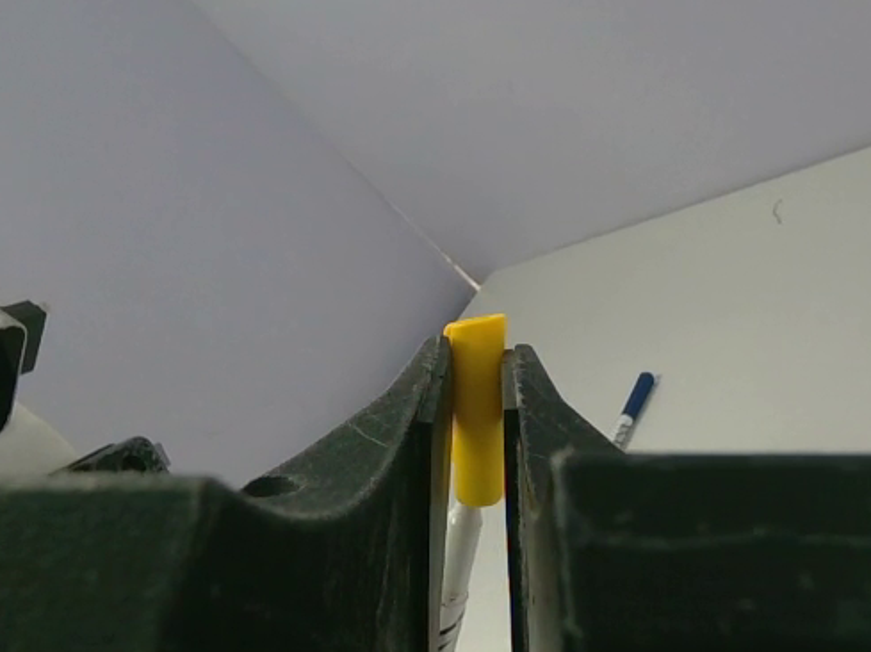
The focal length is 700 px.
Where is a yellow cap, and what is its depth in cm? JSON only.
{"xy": [474, 339], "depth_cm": 14.6}
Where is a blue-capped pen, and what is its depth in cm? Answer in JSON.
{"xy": [645, 383], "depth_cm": 54.6}
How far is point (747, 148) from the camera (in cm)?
65.5
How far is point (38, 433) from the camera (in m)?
0.216
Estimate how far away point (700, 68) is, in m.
0.619
